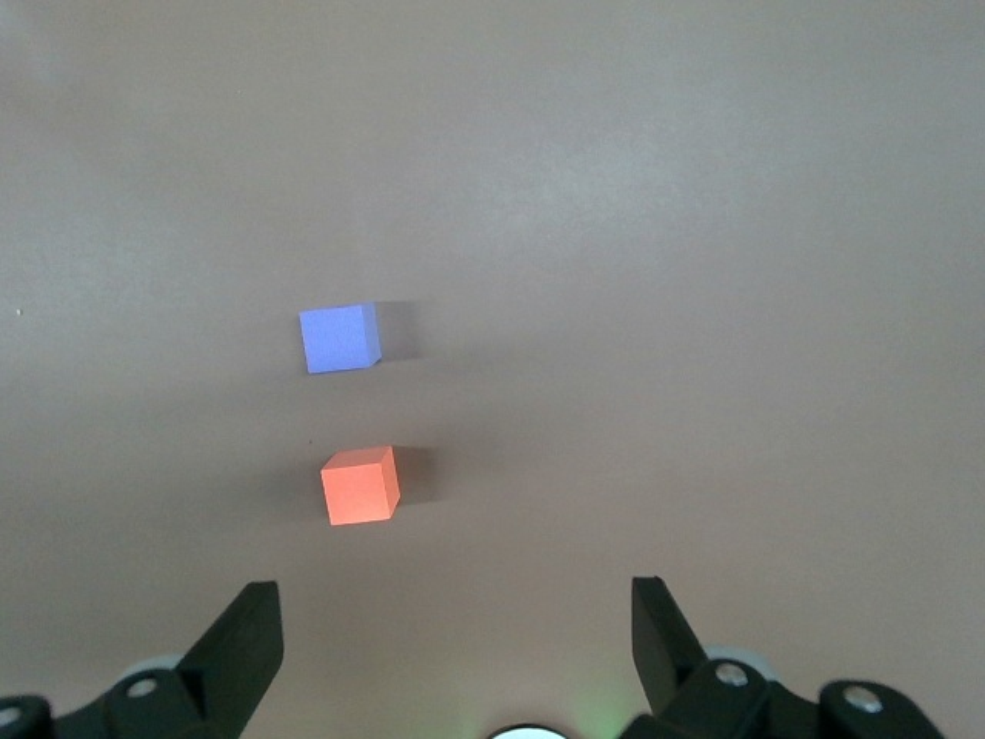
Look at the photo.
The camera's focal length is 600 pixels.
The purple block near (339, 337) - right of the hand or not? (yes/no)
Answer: no
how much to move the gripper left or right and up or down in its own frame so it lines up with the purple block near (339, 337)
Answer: left: 13.4 centimetres / up: 4.5 centimetres
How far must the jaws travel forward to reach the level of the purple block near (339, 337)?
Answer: 41.0 centimetres
